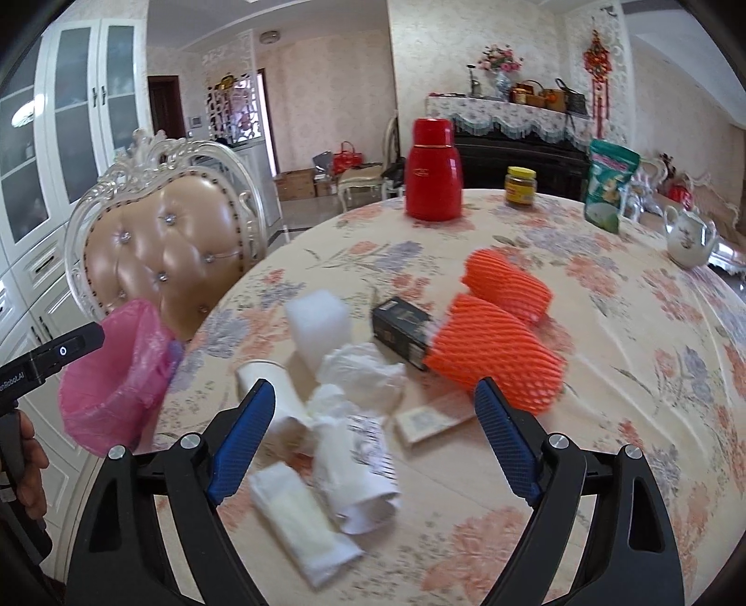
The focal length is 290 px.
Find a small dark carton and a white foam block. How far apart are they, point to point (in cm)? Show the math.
Small dark carton: pixel (401, 331), depth ≈ 28.8 cm
White foam block: pixel (320, 322), depth ≈ 26.7 cm
Gap across the image ≈ 7.9 cm
Depth gap = 28.8 - 26.7 = 2.1 cm
Total distance = √(gap across the image² + depth gap²) = √(7.9² + 2.1²) = 8.2 cm
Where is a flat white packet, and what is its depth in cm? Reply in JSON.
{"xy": [299, 518], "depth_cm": 15.5}
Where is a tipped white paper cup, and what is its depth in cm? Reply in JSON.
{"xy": [286, 405], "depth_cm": 20.9}
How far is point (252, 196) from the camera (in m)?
0.56
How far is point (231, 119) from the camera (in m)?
2.50
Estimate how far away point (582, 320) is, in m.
0.32
